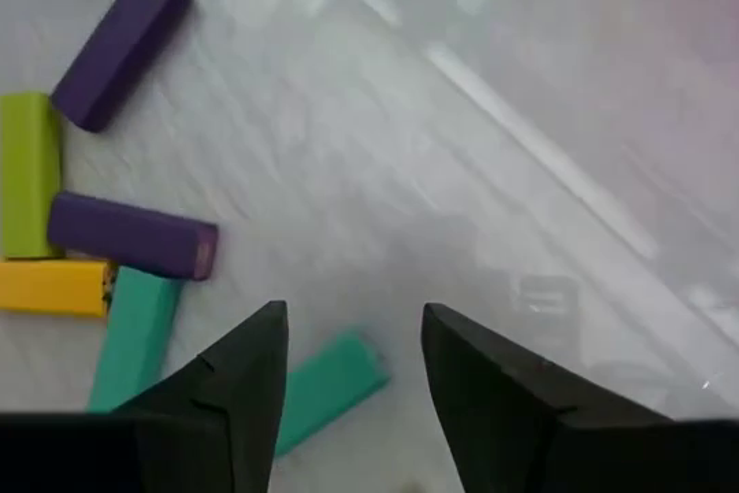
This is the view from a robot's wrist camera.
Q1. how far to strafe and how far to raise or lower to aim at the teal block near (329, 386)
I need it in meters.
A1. Left 0.005 meters / down 0.053 meters

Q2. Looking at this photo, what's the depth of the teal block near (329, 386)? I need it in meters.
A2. 0.170 meters

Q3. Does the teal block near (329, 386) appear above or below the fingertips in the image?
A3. Below

